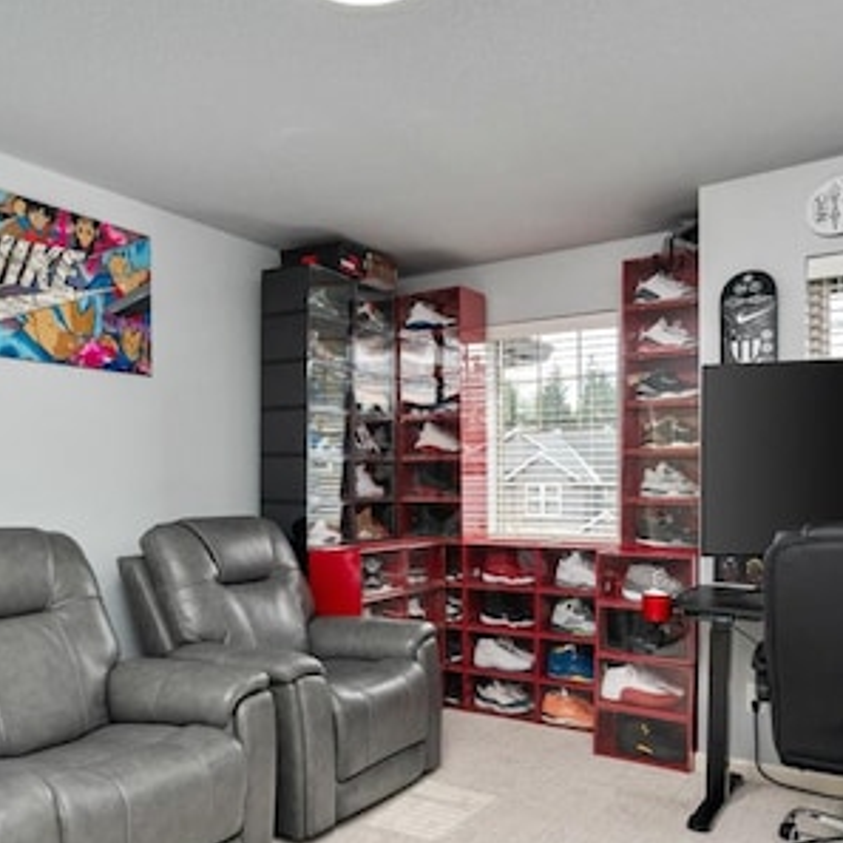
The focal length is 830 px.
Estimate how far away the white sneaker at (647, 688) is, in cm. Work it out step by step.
Edges: (599, 681), (685, 691)
Actual span across the view: about 38.6 cm
Apparent span = sqrt((685 - 599)^2 + (691 - 681)^2) = 87 px
Distance from the camera = focal length * actual span / apparent span = 830 * 38.6 / 87 = 368.3 cm
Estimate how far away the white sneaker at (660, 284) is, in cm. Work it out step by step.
Edges: (635, 291), (692, 286)
Actual span across the view: about 26.9 cm
Apparent span = sqrt((692 - 635)^2 + (291 - 286)^2) = 57 px
Distance from the camera = focal length * actual span / apparent span = 830 * 26.9 / 57 = 391.7 cm
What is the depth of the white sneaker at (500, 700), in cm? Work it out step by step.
Edges: (475, 693), (532, 702)
Actual span across the view: about 31.3 cm
Apparent span = sqrt((532 - 475)^2 + (702 - 693)^2) = 58 px
Distance from the camera = focal length * actual span / apparent span = 830 * 31.3 / 58 = 447.9 cm
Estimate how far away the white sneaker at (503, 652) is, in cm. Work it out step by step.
Edges: (473, 651), (534, 658)
Actual span across the view: about 33.5 cm
Apparent span = sqrt((534 - 473)^2 + (658 - 651)^2) = 61 px
Distance from the camera = focal length * actual span / apparent span = 830 * 33.5 / 61 = 455.8 cm
